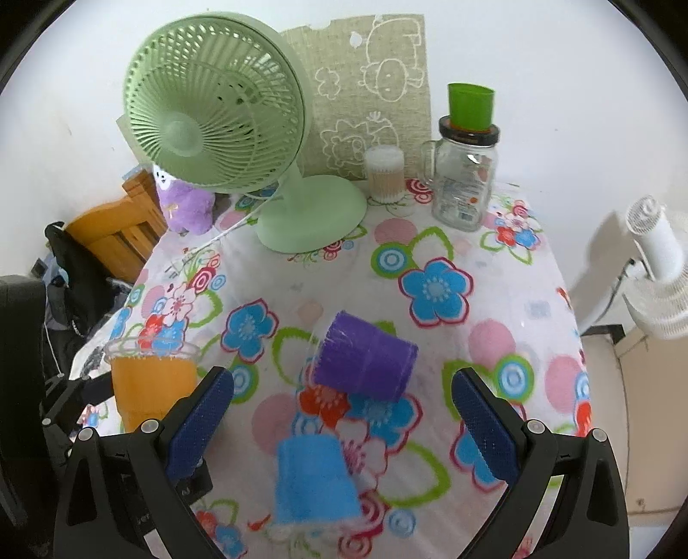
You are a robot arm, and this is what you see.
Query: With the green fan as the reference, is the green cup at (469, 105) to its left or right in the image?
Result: right
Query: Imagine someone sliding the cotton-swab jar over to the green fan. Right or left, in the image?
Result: left
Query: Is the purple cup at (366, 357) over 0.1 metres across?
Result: nope
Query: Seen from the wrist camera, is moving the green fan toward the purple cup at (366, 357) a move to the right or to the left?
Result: right
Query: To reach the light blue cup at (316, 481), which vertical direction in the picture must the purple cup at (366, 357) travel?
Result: down
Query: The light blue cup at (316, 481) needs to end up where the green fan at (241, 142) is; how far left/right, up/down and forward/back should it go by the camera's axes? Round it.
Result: left: 0.07 metres; up: 0.26 metres; forward: 0.04 metres
